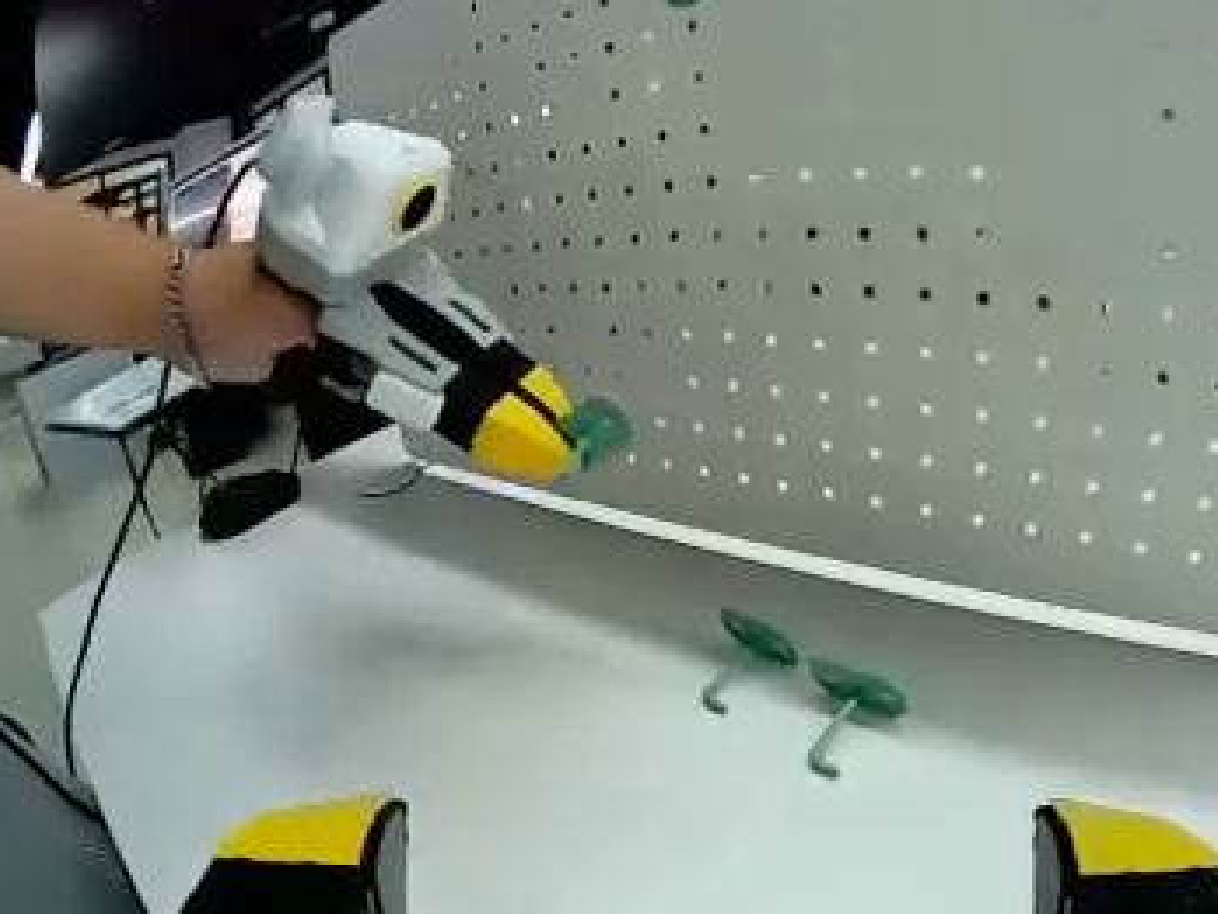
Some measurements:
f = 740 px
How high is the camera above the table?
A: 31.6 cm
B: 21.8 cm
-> B
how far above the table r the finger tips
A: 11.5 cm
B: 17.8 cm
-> A
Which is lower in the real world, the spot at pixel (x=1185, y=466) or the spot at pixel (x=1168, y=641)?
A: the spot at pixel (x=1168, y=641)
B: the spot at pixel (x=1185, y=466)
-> A
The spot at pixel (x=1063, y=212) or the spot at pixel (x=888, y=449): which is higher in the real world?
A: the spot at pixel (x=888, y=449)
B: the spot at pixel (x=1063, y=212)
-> B
